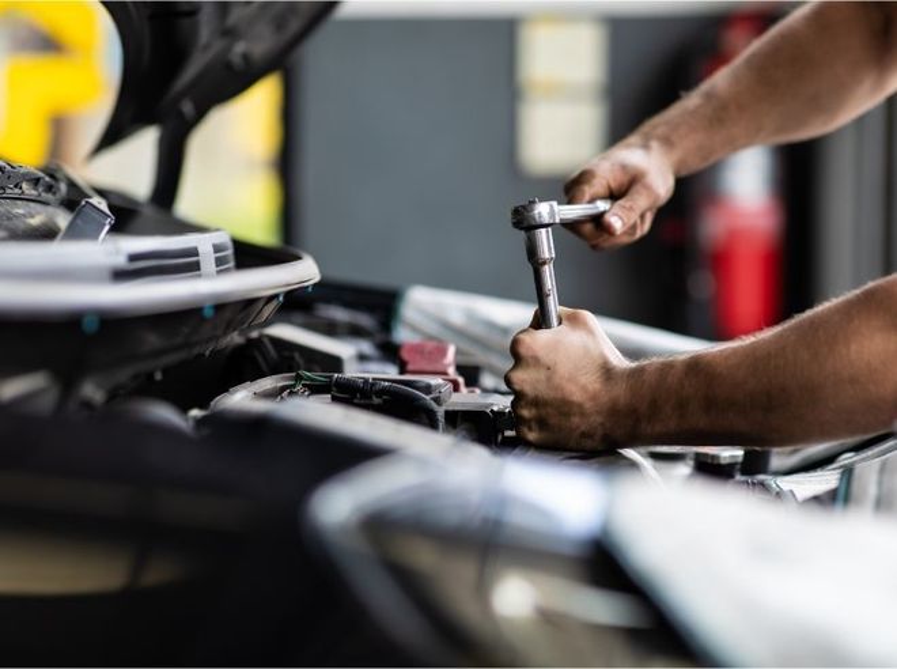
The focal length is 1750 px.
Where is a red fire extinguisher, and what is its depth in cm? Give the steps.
Pixel: (742, 218)
Edge pixels: (737, 14), (745, 332)
Apparent span = √((745 - 737)² + (332 - 14)²) = 318 px
Real span ≈ 54.0 cm
Distance = focal length × real span / apparent span = 1750 × 54.0 / 318 = 297.2 cm
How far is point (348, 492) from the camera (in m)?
0.65
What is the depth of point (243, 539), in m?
0.65
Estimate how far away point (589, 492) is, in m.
0.66
